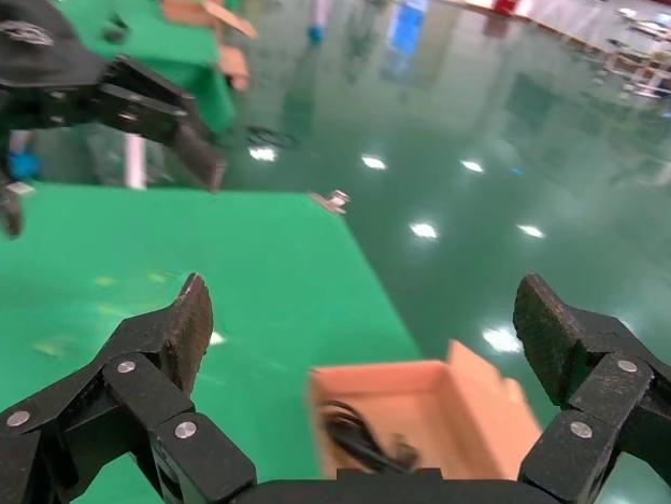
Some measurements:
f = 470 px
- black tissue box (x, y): No black tissue box visible
